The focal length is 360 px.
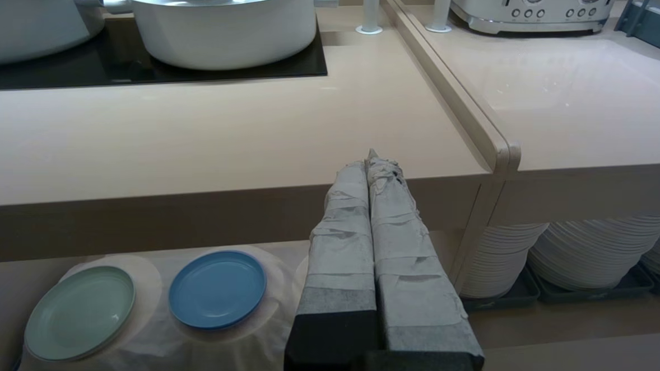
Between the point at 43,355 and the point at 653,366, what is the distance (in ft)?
4.333

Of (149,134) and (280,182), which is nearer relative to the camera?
(280,182)

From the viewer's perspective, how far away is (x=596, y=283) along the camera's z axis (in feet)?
2.489

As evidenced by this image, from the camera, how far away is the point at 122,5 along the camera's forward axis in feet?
1.981

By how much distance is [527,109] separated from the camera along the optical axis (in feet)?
1.614

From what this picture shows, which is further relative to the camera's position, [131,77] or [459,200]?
[131,77]

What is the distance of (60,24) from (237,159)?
19.05 inches

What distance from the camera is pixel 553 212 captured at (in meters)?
0.447

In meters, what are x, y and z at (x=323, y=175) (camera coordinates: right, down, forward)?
(-0.008, -0.010, 0.387)

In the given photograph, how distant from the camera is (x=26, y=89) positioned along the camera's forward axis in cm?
55.1

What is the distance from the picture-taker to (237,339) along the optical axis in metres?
0.667

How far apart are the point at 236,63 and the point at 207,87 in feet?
0.201

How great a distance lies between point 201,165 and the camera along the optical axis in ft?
1.325

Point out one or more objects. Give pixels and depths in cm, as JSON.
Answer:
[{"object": "blue plate", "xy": [217, 289], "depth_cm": 73.7}, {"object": "mint-green plate", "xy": [80, 313], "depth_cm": 70.7}, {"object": "counter", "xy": [228, 137], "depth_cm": 44.6}]

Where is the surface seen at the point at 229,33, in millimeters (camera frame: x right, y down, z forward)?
(-152, -229, 539)

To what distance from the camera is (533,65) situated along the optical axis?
0.605 meters

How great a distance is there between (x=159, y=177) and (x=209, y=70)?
27.2 cm

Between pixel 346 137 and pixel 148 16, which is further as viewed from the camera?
pixel 148 16
